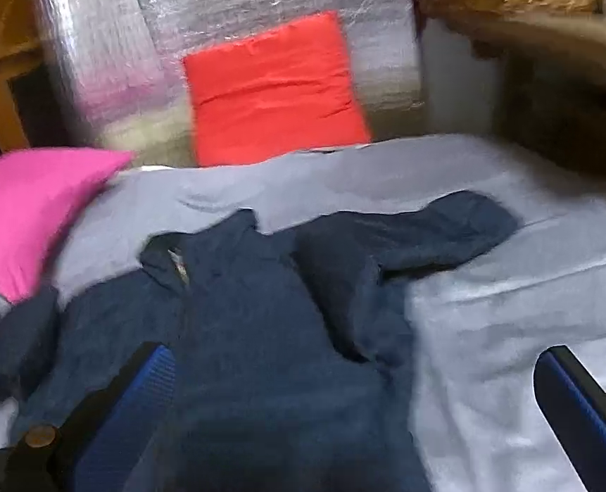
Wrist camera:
As far as I can tell, the point at 182,403 is 0.386 m from the camera.
Out of the point at 106,340 and the point at 303,36, the one further from the camera is the point at 303,36.
Of the point at 514,102 and the point at 578,88, the more remote from the camera is the point at 514,102.
From the viewpoint of this photo, the point at 103,345 is 0.482 m away.
The estimated depth of the point at 324,223 from the camera is 0.486 m.
A straight line from the point at 103,345 to the point at 514,102 would be 1.084 m long.
